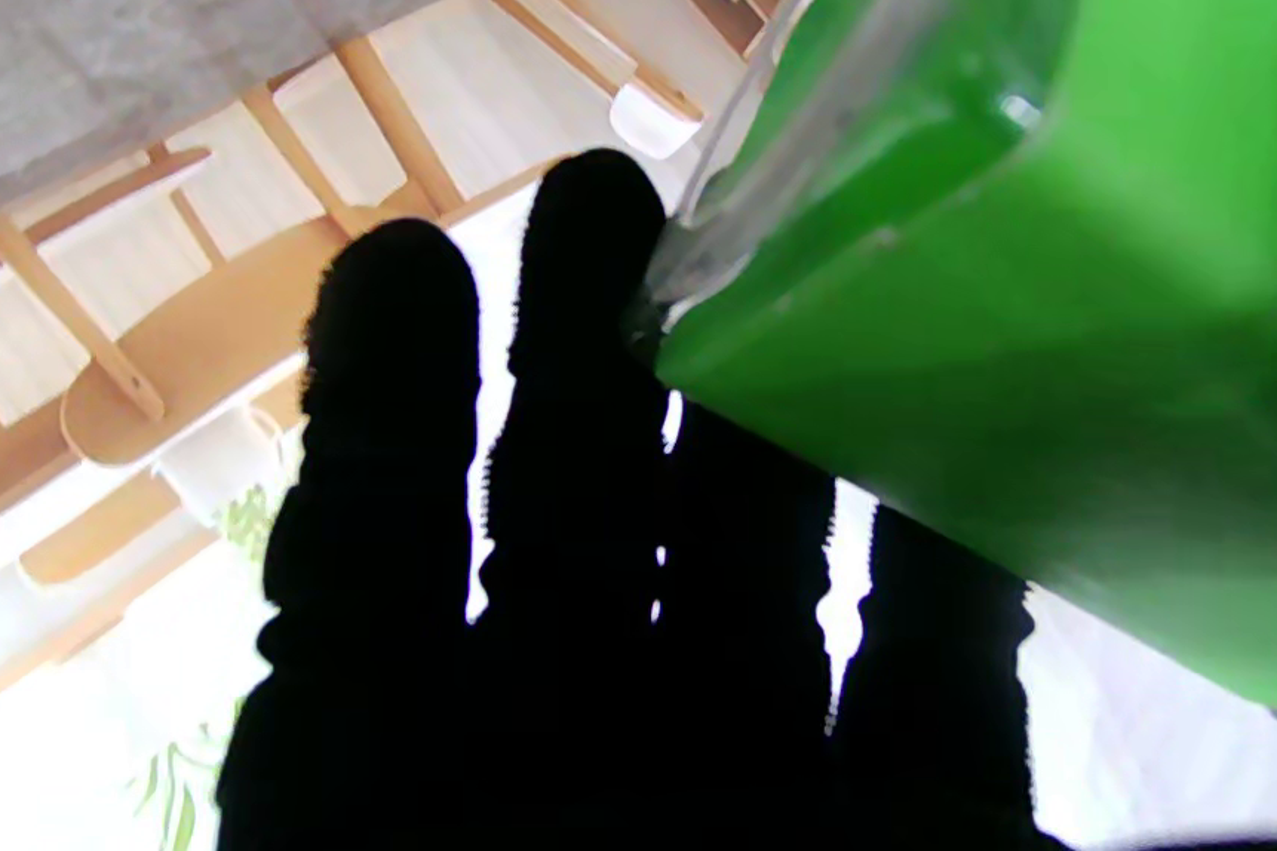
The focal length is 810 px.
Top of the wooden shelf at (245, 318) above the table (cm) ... 11
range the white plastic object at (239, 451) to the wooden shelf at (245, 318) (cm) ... 6
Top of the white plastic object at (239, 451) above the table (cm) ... 16
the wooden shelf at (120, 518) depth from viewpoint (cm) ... 35
